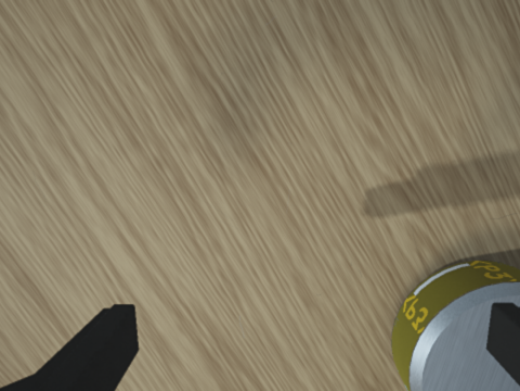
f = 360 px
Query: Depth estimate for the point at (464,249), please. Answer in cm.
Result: Somewhere near 18.0 cm.
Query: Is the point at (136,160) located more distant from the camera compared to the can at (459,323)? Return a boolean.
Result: true
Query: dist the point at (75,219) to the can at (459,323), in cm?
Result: 18.6 cm or so.
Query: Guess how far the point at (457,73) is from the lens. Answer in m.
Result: That's 0.165 m.
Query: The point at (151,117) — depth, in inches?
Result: It's roughly 6.9 in from the lens.
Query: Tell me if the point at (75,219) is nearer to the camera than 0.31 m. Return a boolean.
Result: true
